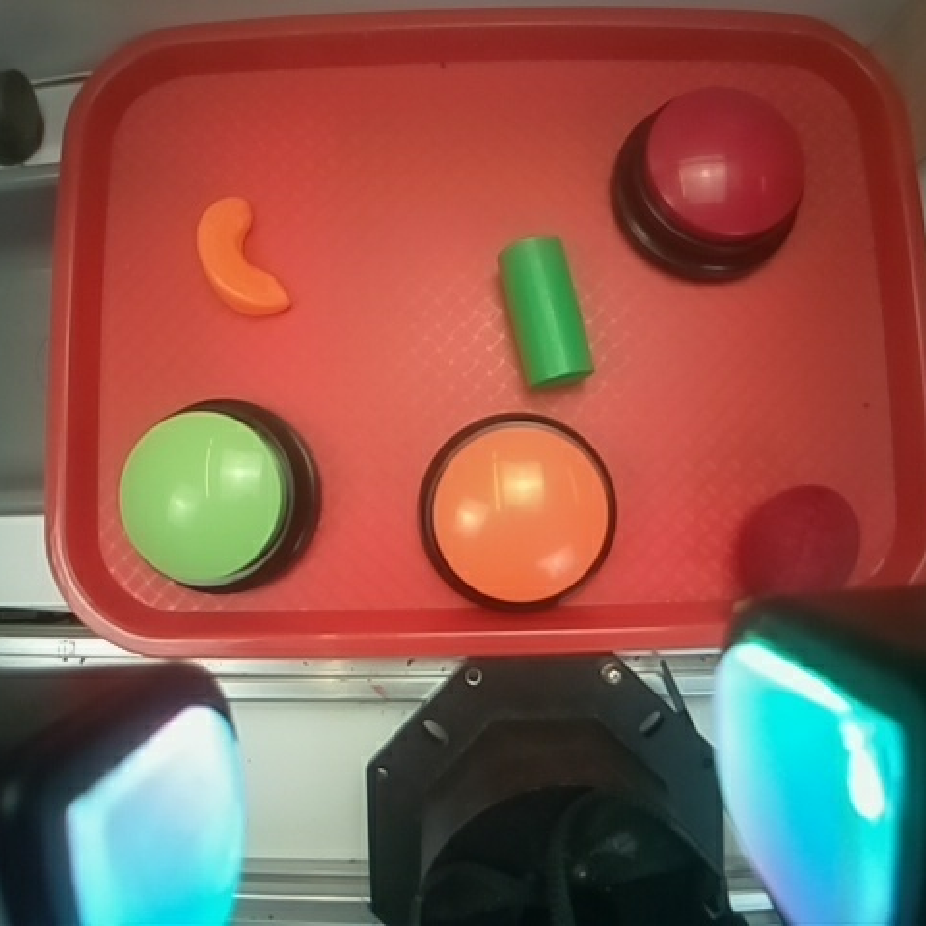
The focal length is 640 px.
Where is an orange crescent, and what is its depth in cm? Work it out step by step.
Pixel: (240, 261)
Opposite edges: (212, 205), (260, 317)
Apparent span = sqrt((260 - 212)^2 + (317 - 205)^2) = 122 px
Actual span: about 6.2 cm
Depth = focal length * actual span / apparent span = 640 * 6.2 / 122 = 32.5 cm
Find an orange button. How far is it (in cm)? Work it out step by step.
Pixel: (516, 506)
Opposite edges: (421, 510), (614, 510)
Apparent span = 614 - 421 = 193 px
Actual span: about 8.4 cm
Depth = focal length * actual span / apparent span = 640 * 8.4 / 193 = 27.9 cm
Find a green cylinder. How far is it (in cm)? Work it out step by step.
Pixel: (544, 311)
Opposite edges: (526, 240), (562, 384)
Apparent span = sqrt((562 - 526)^2 + (384 - 240)^2) = 148 px
Actual span: about 6.9 cm
Depth = focal length * actual span / apparent span = 640 * 6.9 / 148 = 29.8 cm
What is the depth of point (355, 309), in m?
0.32
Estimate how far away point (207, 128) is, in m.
0.32
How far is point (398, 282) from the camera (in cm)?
32.0
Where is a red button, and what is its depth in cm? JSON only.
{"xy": [708, 172], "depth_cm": 27.6}
